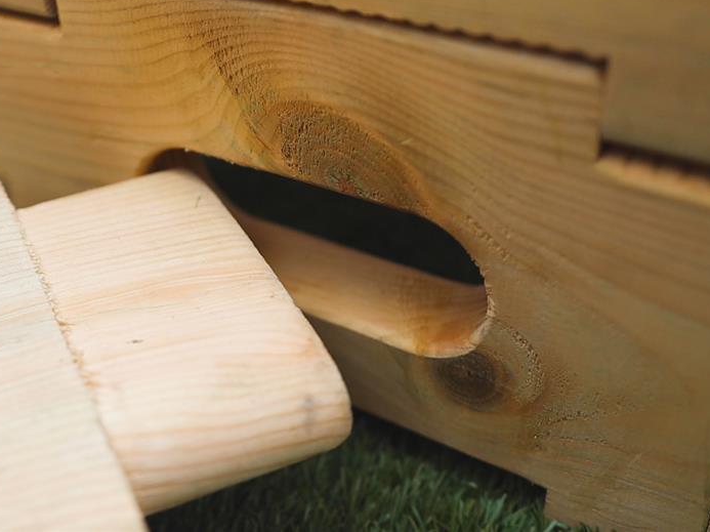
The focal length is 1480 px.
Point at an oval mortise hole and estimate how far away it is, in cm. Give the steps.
Position in the image: (357, 258)
Endpoints: (164, 153), (484, 331)
Apparent span = √((484 − 164)² + (331 − 153)²) = 366 px
Actual span ≈ 10.7 cm
Distance from the camera = focal length × actual span ÷ apparent span = 1480 × 10.7 ÷ 366 = 43.3 cm
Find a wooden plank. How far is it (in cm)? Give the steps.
Position in the image: (184, 337)
Endpoints: (83, 194), (276, 466)
Apparent span = √((276 − 83)² + (466 − 194)²) = 334 px
Actual span ≈ 8.0 cm
Distance from the camera = focal length × actual span ÷ apparent span = 1480 × 8.0 ÷ 334 = 35.4 cm
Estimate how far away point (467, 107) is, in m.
0.352
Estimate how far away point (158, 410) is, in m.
0.339
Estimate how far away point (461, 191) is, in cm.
36.4
